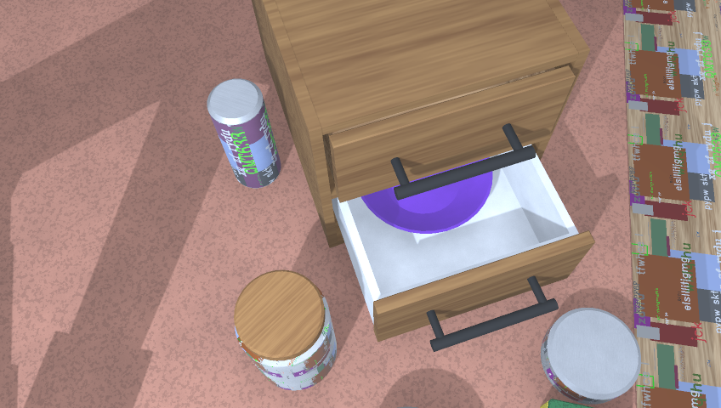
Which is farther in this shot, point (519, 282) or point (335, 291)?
point (335, 291)

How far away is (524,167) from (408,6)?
208 millimetres

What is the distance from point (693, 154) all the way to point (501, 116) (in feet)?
4.394

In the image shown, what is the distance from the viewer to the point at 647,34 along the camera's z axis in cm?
181.2

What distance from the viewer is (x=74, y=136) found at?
74.2 cm

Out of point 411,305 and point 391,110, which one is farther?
point 411,305

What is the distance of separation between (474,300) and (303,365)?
0.174m

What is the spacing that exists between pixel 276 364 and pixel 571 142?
0.424 m

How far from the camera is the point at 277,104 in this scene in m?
0.755

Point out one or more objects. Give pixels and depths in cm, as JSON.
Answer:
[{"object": "jar", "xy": [286, 329], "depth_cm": 50.1}, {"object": "can", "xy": [590, 356], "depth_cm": 57.9}]

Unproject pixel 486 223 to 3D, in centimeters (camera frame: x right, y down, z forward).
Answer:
(13.2, 2.1, 66.5)

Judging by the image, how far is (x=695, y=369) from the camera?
139.3 centimetres

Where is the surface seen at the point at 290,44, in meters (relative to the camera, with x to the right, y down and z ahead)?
(-0.056, -0.127, 0.507)

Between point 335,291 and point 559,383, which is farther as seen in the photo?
point 335,291

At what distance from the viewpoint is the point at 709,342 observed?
141.8 cm

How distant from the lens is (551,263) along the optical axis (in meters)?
0.568

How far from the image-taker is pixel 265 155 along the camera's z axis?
654 mm

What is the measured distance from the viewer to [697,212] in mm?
1560
